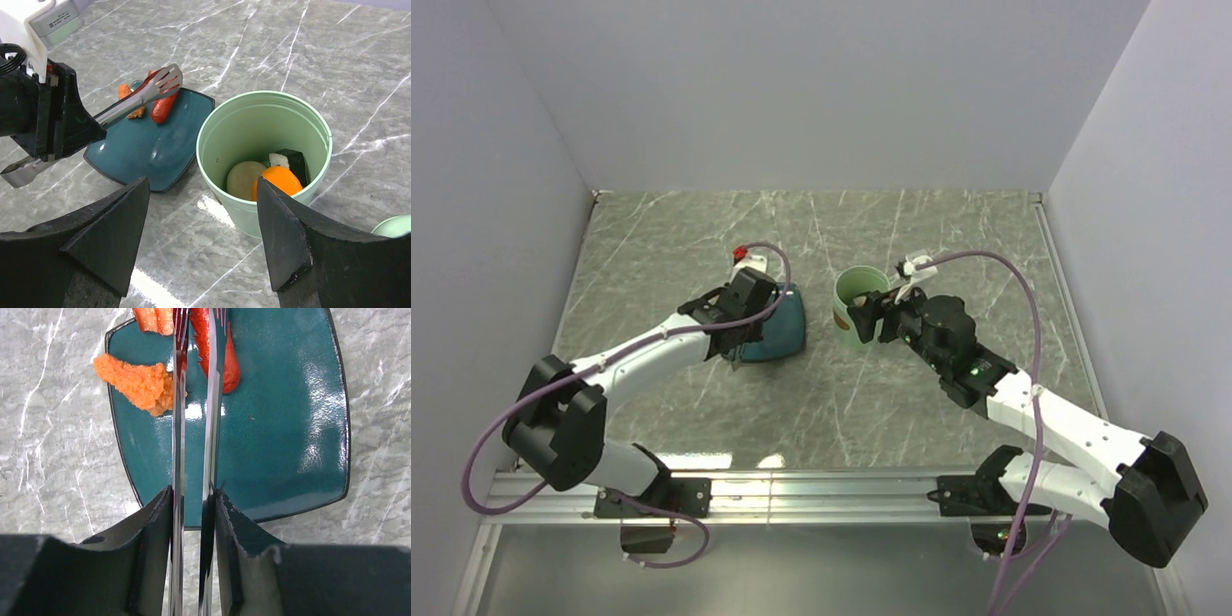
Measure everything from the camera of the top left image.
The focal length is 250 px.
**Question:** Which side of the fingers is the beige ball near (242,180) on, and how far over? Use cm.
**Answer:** 4.4 centimetres to the right

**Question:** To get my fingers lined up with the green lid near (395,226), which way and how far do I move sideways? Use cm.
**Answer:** 20.5 centimetres to the right

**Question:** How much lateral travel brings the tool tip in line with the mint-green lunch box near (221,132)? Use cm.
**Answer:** 1.5 centimetres to the right

